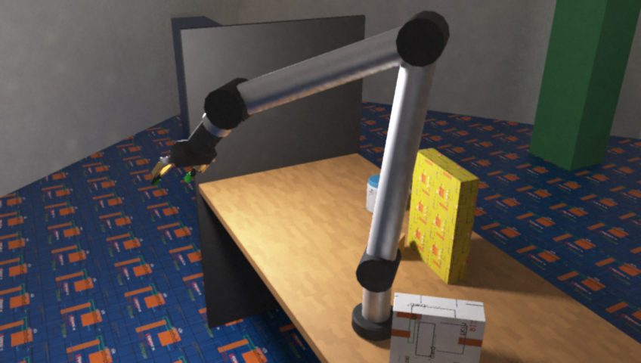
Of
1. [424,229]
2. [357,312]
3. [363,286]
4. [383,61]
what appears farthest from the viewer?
[424,229]

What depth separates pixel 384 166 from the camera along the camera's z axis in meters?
1.07

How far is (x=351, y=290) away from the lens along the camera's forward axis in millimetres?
1383

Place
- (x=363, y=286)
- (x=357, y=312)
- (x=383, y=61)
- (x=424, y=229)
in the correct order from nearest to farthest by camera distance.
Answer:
(x=383, y=61), (x=363, y=286), (x=357, y=312), (x=424, y=229)

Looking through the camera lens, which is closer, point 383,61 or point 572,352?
point 383,61

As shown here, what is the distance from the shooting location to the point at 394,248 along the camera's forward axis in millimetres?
1145

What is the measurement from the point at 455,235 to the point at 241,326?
114.8 centimetres

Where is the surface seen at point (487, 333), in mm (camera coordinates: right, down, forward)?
(372, 339, 1242)

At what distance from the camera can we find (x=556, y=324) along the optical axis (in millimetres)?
1272

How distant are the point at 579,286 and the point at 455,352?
5.609 ft

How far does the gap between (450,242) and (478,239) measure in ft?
0.91

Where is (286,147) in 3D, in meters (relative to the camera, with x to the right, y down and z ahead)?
(-0.122, -0.125, 2.023)

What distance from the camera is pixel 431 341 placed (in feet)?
3.31

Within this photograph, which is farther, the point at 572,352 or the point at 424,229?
the point at 424,229

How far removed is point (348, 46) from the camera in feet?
3.28

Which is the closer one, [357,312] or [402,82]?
[402,82]

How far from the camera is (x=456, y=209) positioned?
131.6 centimetres

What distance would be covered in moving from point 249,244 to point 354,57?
2.475ft

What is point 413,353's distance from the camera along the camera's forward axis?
1.03 meters

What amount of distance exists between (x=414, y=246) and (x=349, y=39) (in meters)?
0.82

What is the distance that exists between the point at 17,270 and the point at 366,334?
197.6cm

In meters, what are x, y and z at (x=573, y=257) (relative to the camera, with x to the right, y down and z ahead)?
(1.207, 0.363, 2.666)

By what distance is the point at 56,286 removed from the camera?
2.42m
